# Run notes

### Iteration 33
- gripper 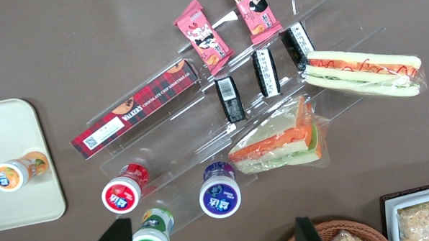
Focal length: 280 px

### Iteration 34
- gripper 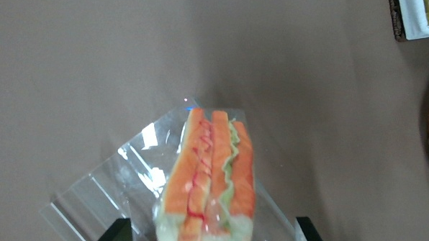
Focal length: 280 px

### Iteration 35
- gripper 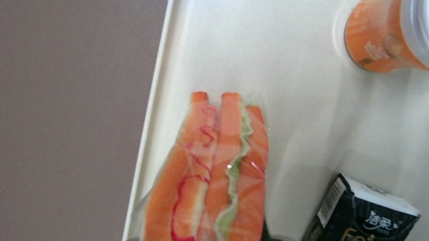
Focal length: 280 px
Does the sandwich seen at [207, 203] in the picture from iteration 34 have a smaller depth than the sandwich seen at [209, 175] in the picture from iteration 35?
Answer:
no
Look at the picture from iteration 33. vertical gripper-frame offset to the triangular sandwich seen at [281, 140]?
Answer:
up: 0.007 meters
